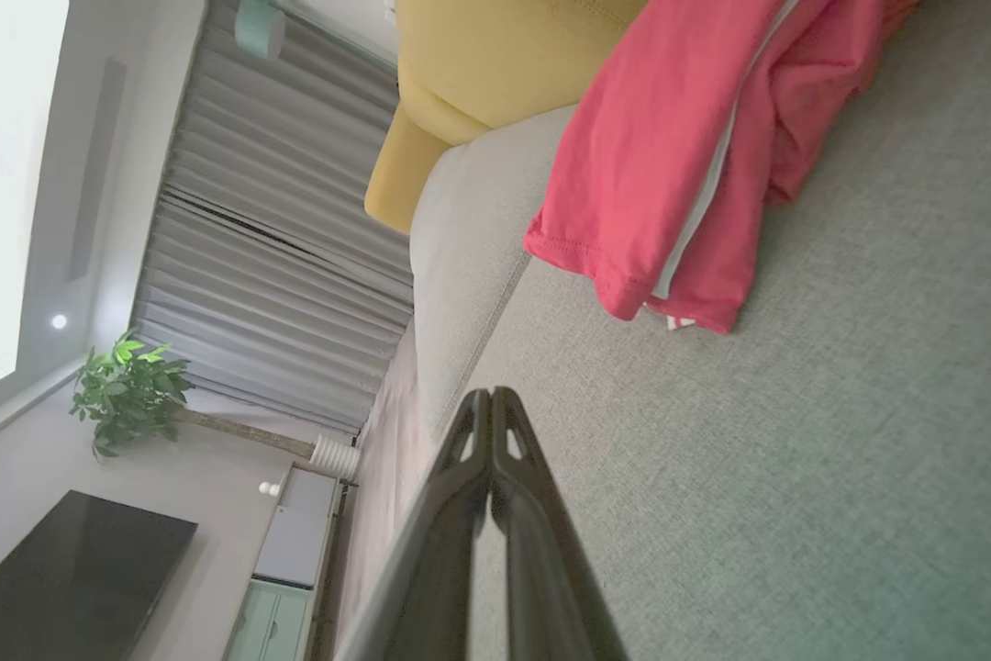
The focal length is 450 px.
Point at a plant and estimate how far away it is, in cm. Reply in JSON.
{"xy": [128, 396], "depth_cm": 288.4}
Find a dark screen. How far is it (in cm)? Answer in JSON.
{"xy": [56, 577], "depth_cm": 203.7}
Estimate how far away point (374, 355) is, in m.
4.001
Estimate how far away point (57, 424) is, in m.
2.872
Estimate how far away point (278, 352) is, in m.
3.862
